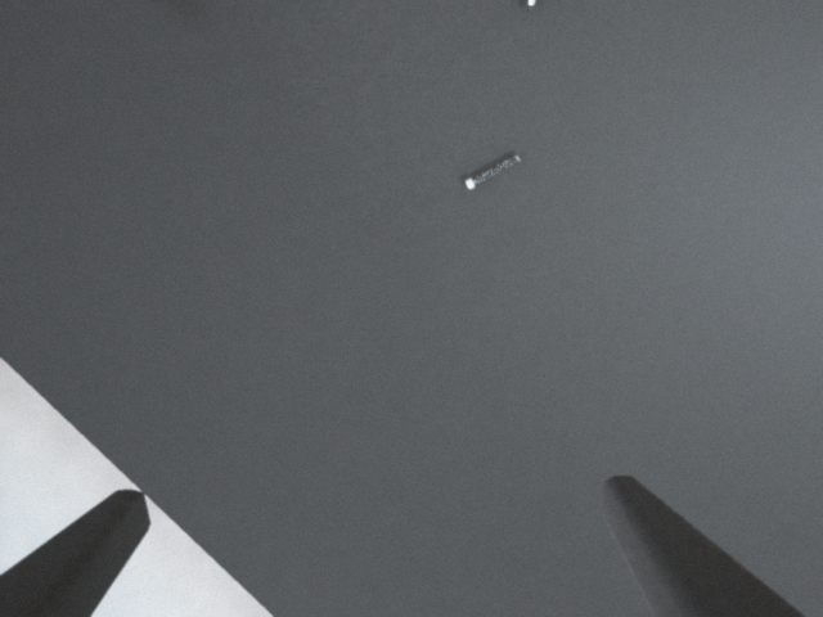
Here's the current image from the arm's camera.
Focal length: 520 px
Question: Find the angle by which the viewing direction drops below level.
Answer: 56°.

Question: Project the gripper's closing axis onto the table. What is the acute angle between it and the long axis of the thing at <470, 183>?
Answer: 30°.

